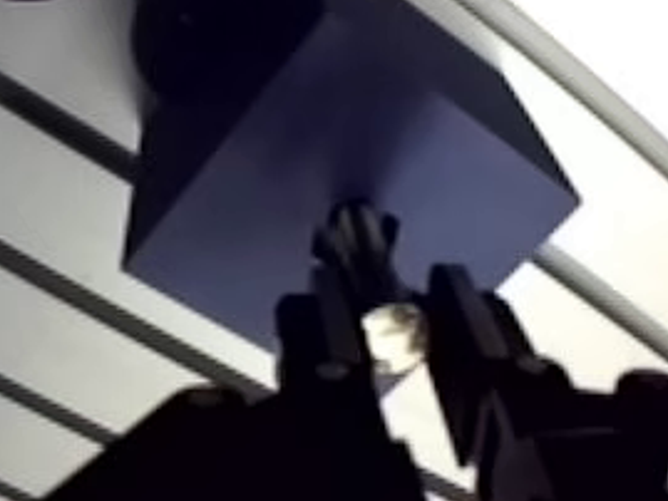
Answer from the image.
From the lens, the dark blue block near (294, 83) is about 186 millimetres away.
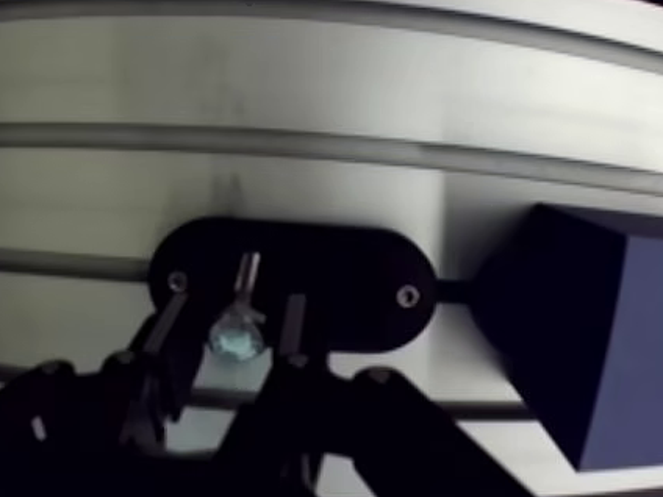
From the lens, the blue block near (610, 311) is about 154 millimetres away.
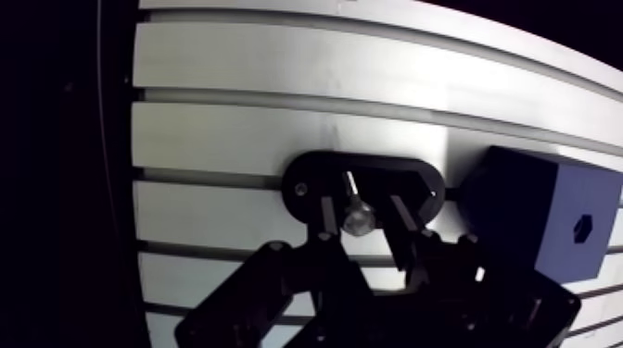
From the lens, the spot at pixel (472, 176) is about 220 millimetres away.
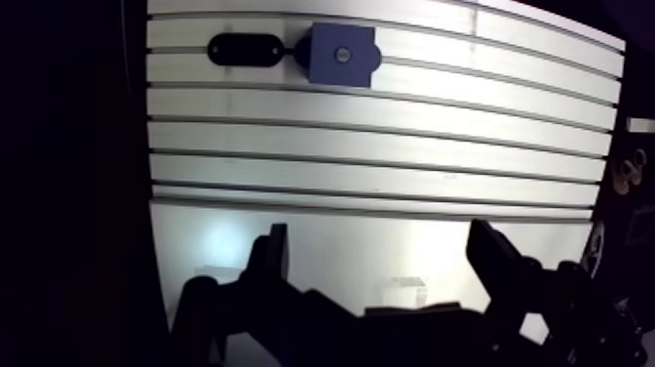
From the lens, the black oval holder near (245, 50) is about 468 millimetres away.
